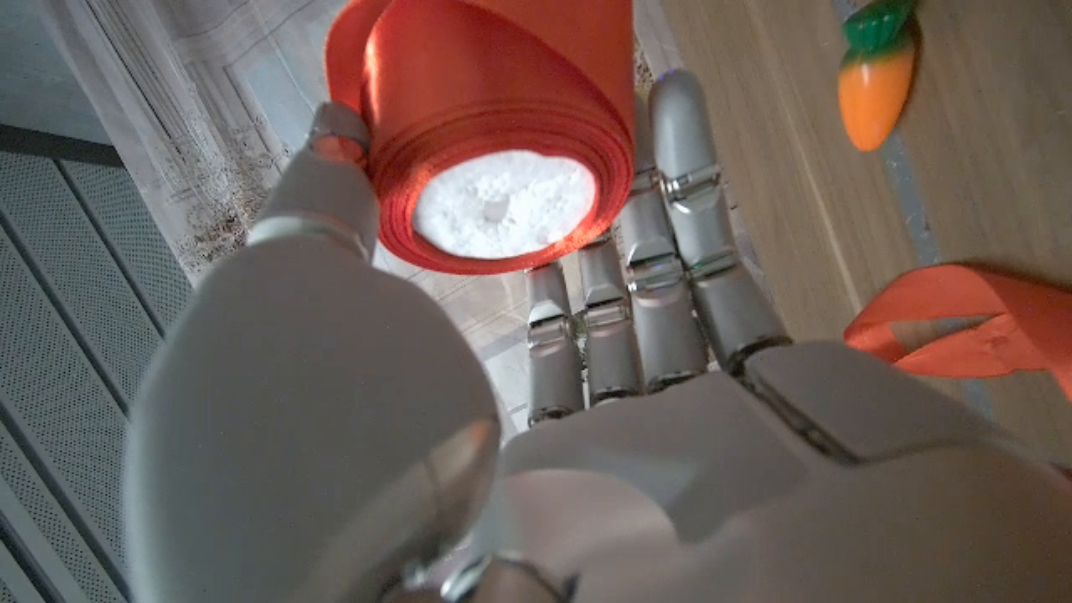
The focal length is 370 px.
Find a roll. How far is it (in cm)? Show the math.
Location: (494, 141)
Endpoints: (371, 137), (632, 137)
Size in the image = 632 - 371 = 261 px
Actual size ≈ 6.3 cm
Distance from the camera = focal length × actual size / size in the image = 370 × 6.3 / 261 = 8.9 cm
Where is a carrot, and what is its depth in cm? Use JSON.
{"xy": [880, 84], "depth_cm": 24.6}
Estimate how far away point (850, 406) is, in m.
0.059
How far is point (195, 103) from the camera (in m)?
0.575
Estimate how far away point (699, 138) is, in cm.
10.0
